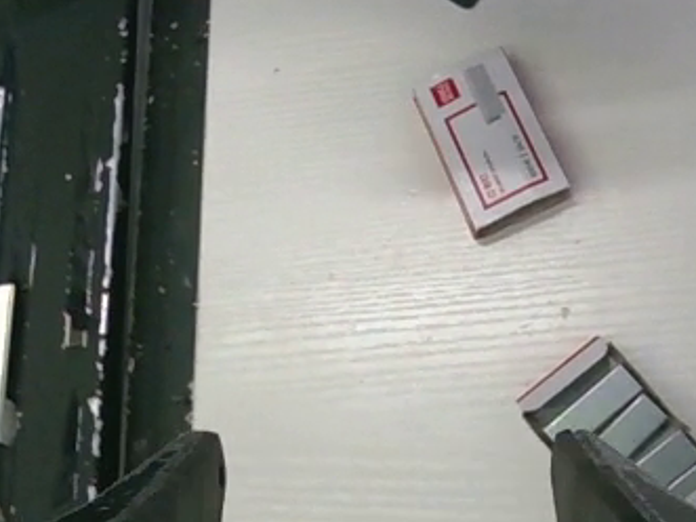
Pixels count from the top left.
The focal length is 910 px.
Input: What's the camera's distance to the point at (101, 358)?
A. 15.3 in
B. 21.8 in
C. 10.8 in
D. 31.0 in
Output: A. 15.3 in
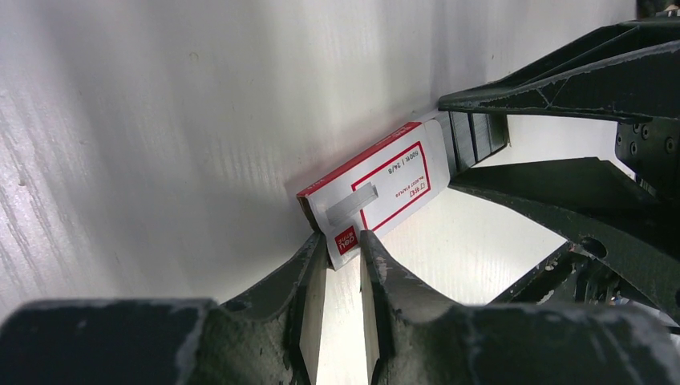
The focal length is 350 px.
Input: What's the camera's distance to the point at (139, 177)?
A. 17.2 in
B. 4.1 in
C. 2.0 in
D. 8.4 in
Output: B. 4.1 in
